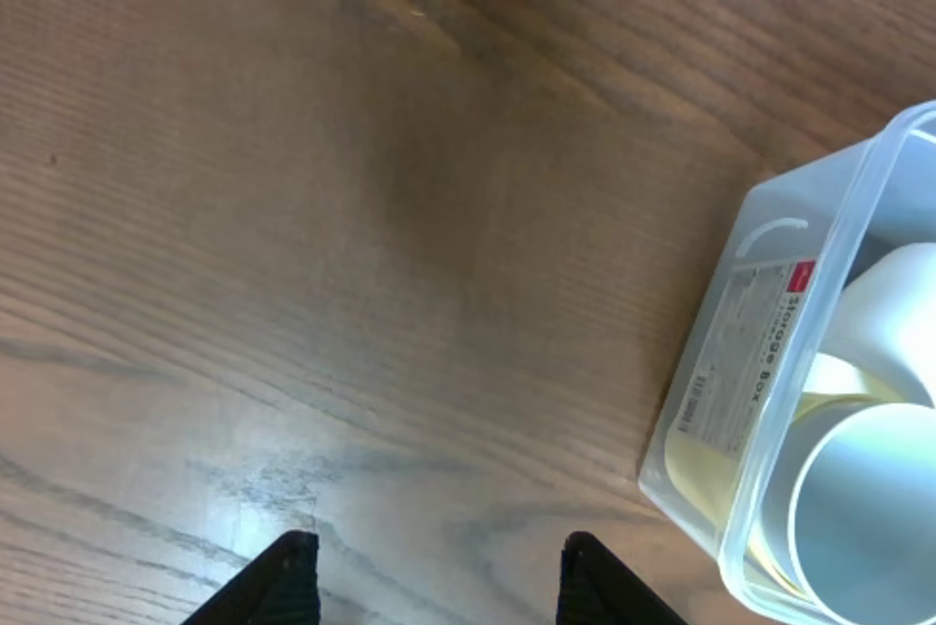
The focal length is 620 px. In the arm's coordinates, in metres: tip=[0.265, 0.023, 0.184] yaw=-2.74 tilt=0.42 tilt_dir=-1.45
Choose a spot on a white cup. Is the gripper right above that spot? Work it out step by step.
White cup: pixel (927, 316)
Going straight down, the gripper lands at: (372, 398)
Offset right in the image ≈ 0.210 m
Offset up in the image ≈ 0.042 m
Image right, in the arm's axes = (cos(yaw), sin(yaw)) = (cos(-2.74), sin(-2.74)) = (-0.920, -0.391)
Image up, in the arm's axes = (-sin(yaw), cos(yaw)) = (0.391, -0.920)
Move = offset right × image right + offset up × image up = 0.210 × (-0.920, -0.391) + 0.042 × (0.391, -0.920) = (-0.177, -0.121) m
Goal = tip + move = (0.265, 0.023) + (-0.177, -0.121) = (0.088, -0.098) m
Distance to move = √((-0.177)² + (-0.121)²) = 0.214 m
Lined up (within 0.02 m)? 0.214 ≥ 0.02, so no
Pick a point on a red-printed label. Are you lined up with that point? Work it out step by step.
Red-printed label: pixel (803, 268)
Going straight down, the gripper lands at: (372, 398)
Offset right in the image ≈ 0.147 m
Offset up in the image ≈ 0.058 m
Image right, in the arm's axes = (cos(yaw), sin(yaw)) = (cos(-2.74), sin(-2.74)) = (-0.920, -0.391)
Image up, in the arm's axes = (-sin(yaw), cos(yaw)) = (0.391, -0.920)
Move = offset right × image right + offset up × image up = 0.147 × (-0.920, -0.391) + 0.058 × (0.391, -0.920) = (-0.113, -0.111) m
Goal = tip + move = (0.265, 0.023) + (-0.113, -0.111) = (0.152, -0.088) m
Distance to move = √((-0.113)² + (-0.111)²) = 0.158 m
Lined up (within 0.02 m)? 0.158 ≥ 0.02, so no
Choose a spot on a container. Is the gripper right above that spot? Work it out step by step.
Container: pixel (931, 182)
Going straight down, the gripper lands at: (372, 398)
Offset right in the image ≈ 0.206 m
Offset up in the image ≈ 0.092 m
Image right, in the arm's axes = (cos(yaw), sin(yaw)) = (cos(-2.74), sin(-2.74)) = (-0.920, -0.391)
Image up, in the arm's axes = (-sin(yaw), cos(yaw)) = (0.391, -0.920)
Move = offset right × image right + offset up × image up = 0.206 × (-0.920, -0.391) + 0.092 × (0.391, -0.920) = (-0.154, -0.165) m
Goal = tip + move = (0.265, 0.023) + (-0.154, -0.165) = (0.111, -0.142) m
Distance to move = √((-0.154)² + (-0.165)²) = 0.226 m
Lined up (within 0.02 m)? 0.226 ≥ 0.02, so no
